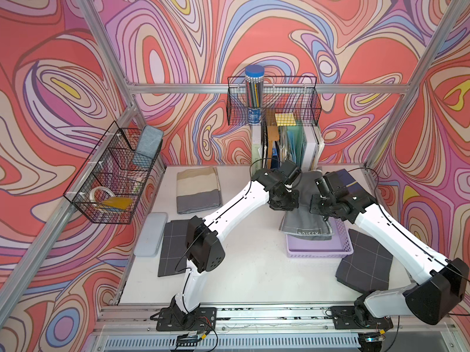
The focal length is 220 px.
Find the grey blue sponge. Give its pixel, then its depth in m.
(151, 138), 0.825 m
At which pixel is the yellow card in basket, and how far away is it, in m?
(119, 202), 0.683 m
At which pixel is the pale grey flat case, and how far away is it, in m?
(154, 226), 0.957 m
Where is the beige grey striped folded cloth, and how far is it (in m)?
(198, 190), 1.109 m
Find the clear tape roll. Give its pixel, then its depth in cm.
(112, 193), 74.7 cm
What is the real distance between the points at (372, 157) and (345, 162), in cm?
14.3
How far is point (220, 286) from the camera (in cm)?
93.9
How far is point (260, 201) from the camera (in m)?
0.58
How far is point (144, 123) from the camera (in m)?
1.02
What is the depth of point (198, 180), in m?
1.15
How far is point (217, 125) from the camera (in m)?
1.07
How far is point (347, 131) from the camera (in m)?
1.11
